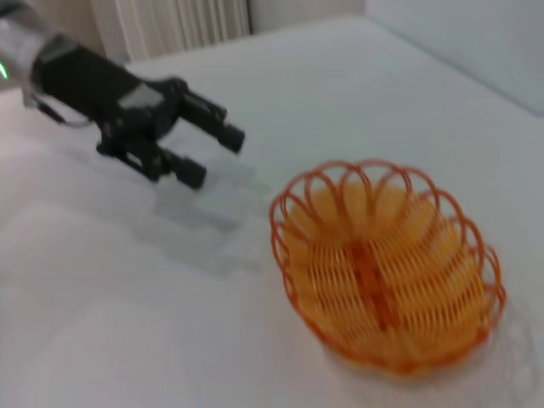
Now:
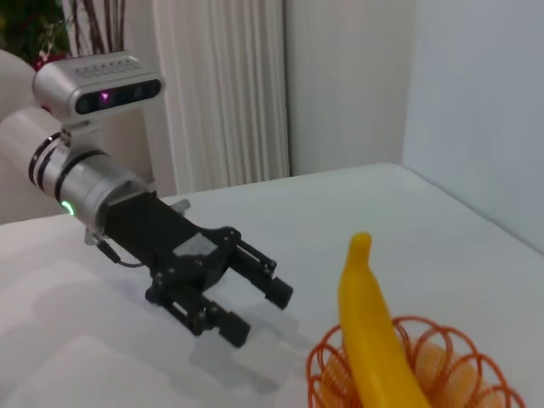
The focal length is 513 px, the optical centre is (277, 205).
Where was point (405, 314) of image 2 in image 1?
[366, 161]
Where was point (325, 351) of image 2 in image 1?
[288, 200]
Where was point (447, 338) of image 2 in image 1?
[406, 178]
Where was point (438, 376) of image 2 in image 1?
[397, 214]
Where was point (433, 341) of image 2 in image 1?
[393, 182]
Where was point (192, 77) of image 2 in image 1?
out of view
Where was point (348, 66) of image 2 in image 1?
out of view
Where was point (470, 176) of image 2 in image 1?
[434, 18]
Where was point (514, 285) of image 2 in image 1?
[474, 125]
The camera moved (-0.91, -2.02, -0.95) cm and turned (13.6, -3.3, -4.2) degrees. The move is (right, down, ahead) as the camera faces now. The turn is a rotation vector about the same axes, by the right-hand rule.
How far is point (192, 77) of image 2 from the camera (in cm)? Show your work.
Same point in image 1: out of view, so can't triangulate
Estimated depth ~ 151.6 cm
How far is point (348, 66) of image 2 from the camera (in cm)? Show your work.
Same point in image 1: out of view, so can't triangulate
Estimated depth ~ 115.6 cm
